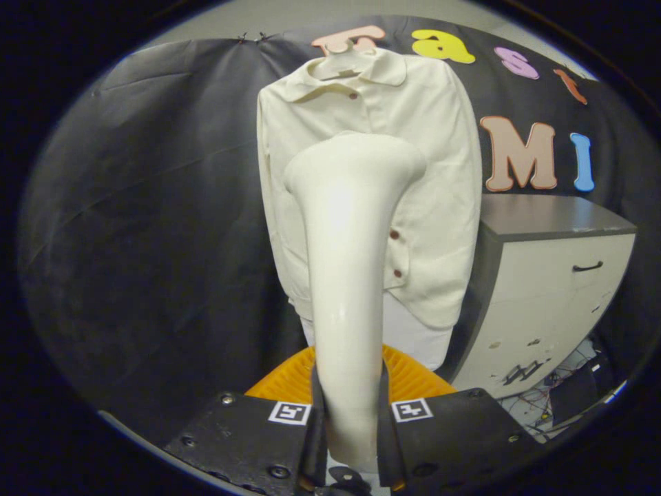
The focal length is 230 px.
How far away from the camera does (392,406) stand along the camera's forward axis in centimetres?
6.1

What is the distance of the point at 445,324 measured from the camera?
0.359m

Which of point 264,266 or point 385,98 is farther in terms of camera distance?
point 264,266

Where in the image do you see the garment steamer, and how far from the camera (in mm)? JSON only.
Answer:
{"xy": [348, 262], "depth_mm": 97}

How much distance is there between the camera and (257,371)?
59.5 centimetres

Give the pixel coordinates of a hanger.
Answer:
(340, 59)

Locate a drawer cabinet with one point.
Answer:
[554,275]

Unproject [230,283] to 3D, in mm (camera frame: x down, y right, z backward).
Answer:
(105, -270, -557)

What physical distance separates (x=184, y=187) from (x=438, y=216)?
0.561 m

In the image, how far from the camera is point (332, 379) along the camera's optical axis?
88 mm

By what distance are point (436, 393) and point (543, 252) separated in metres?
0.379

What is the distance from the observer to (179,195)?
44.7 cm

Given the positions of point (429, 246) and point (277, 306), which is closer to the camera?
point (429, 246)

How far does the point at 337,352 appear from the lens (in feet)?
0.297

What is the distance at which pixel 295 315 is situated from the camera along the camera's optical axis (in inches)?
27.40

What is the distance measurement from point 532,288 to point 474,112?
0.626 metres

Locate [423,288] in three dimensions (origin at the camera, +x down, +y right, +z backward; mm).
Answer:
(80, 157, -356)

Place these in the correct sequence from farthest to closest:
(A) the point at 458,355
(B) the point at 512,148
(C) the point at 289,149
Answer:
(B) the point at 512,148 → (A) the point at 458,355 → (C) the point at 289,149

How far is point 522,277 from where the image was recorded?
0.952ft

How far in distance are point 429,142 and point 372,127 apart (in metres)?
0.096
